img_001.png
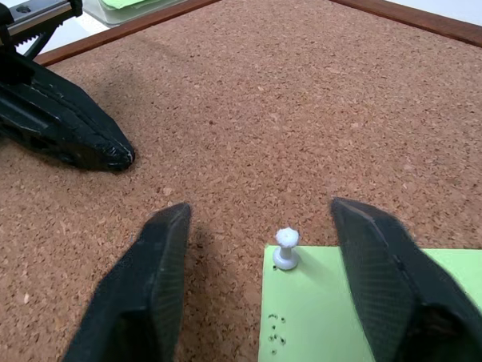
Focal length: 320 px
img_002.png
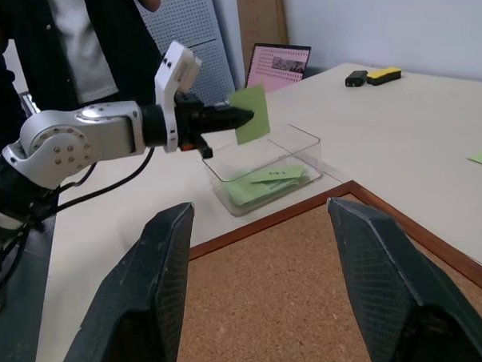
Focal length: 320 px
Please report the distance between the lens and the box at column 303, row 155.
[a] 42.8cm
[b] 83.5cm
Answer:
[a] 42.8cm
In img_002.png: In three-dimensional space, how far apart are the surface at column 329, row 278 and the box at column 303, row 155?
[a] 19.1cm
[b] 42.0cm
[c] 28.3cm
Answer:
[a] 19.1cm
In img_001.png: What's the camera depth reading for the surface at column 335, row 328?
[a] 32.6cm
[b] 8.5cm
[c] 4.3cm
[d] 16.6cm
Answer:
[b] 8.5cm
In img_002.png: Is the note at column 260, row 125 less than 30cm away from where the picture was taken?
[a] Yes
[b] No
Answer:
[b] No
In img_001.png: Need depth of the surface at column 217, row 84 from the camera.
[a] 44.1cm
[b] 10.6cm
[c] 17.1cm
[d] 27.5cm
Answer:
[c] 17.1cm
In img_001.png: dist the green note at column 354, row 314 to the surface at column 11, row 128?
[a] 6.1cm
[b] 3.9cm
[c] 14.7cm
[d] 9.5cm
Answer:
[c] 14.7cm
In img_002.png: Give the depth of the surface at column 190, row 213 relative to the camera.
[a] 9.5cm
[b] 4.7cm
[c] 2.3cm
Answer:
[a] 9.5cm
